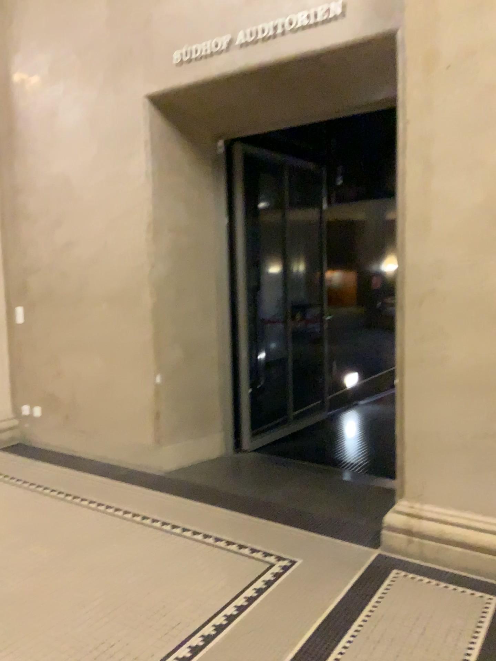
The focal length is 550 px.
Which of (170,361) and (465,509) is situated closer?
(465,509)

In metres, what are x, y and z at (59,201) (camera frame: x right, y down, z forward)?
(-1.54, -1.00, 4.53)

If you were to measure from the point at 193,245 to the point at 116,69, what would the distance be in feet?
4.56

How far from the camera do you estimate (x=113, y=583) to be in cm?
262

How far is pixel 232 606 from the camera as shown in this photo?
241 centimetres

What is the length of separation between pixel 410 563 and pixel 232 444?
2093mm

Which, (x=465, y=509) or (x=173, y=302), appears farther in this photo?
(x=173, y=302)

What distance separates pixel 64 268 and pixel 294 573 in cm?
307

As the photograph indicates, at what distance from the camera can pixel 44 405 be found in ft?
16.0

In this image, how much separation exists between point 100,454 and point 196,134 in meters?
2.65

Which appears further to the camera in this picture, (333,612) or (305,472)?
(305,472)

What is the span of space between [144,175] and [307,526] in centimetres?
261

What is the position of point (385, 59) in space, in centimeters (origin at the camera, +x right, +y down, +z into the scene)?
(77, -148, 310)

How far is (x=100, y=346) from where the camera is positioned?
14.5ft

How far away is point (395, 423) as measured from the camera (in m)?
2.92

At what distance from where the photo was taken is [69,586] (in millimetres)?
2605

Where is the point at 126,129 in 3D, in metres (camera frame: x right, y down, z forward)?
(-0.88, -1.43, 4.05)

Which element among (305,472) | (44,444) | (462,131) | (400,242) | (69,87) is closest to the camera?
(462,131)

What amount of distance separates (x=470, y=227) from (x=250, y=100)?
6.09ft

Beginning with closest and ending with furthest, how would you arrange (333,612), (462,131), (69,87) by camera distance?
(333,612) → (462,131) → (69,87)

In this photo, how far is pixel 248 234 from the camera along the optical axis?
14.9 ft

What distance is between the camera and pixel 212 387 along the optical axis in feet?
14.7

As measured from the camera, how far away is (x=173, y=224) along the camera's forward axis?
411cm
